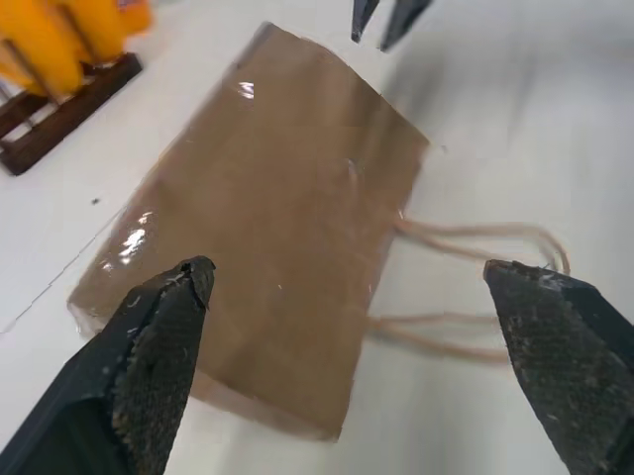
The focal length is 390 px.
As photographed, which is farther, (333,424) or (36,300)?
(36,300)

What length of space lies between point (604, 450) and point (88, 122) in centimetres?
51.8

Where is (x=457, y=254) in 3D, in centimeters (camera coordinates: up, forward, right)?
(-0.8, 23.2, 8.2)

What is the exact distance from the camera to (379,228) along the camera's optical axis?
0.776 ft

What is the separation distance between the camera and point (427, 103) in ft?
1.075

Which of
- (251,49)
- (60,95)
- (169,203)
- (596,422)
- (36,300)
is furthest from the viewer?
(60,95)

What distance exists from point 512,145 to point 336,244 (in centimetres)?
16.3

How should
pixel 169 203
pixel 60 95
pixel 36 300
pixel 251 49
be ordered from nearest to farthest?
pixel 169 203
pixel 251 49
pixel 36 300
pixel 60 95

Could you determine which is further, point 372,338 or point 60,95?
point 60,95

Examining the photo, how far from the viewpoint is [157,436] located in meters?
0.068

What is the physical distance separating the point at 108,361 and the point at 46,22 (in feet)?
1.421

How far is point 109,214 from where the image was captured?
332 mm

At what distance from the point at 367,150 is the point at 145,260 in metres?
0.148

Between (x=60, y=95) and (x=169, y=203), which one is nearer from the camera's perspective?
(x=169, y=203)

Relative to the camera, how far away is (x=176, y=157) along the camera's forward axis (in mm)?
158

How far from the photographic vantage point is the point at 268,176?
18.7cm

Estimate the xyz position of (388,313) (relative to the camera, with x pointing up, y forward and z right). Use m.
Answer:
(-0.040, 0.217, 0.039)

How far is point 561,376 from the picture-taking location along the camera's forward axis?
0.239 ft

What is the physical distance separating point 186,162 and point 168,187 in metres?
0.015

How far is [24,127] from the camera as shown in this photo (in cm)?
45.5

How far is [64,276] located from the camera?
0.295 meters

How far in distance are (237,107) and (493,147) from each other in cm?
19.0

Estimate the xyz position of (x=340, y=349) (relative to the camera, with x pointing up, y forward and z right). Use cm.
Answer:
(-5.2, 18.7, 1.0)
